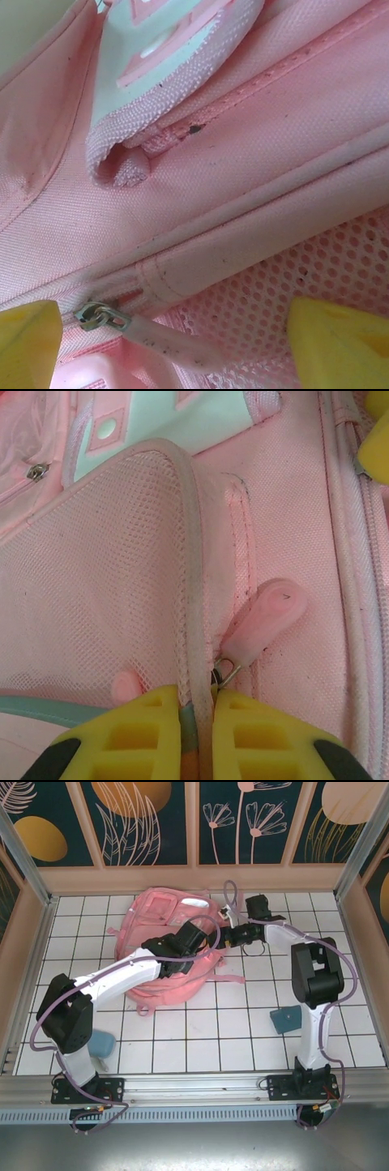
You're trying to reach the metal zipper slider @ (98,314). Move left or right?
Left.
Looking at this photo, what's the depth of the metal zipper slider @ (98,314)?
0.096m.
